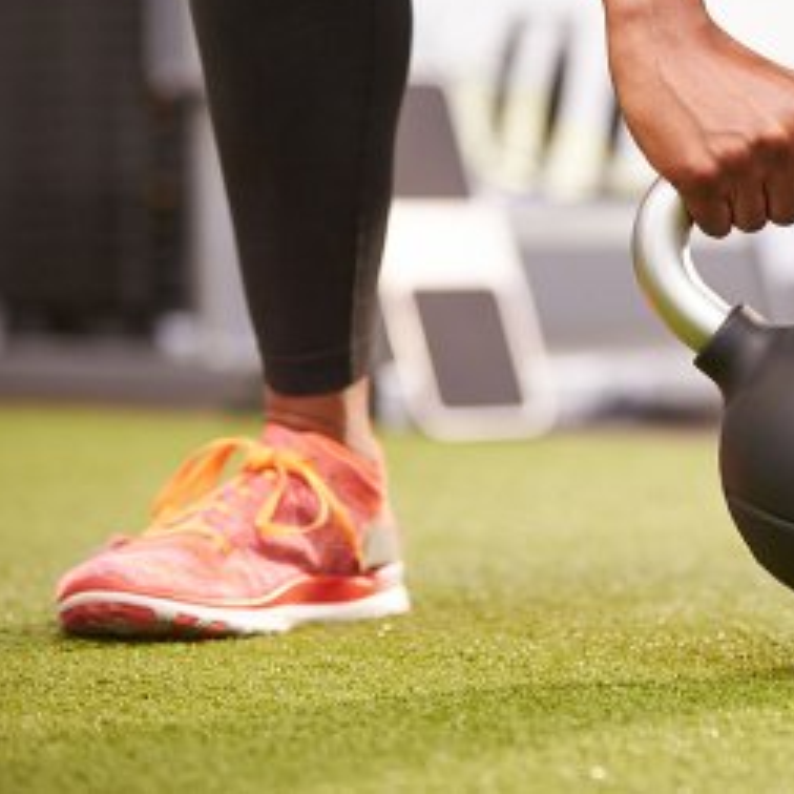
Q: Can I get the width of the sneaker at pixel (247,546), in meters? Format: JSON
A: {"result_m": 0.10}
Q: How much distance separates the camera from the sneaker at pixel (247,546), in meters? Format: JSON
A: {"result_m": 1.77}
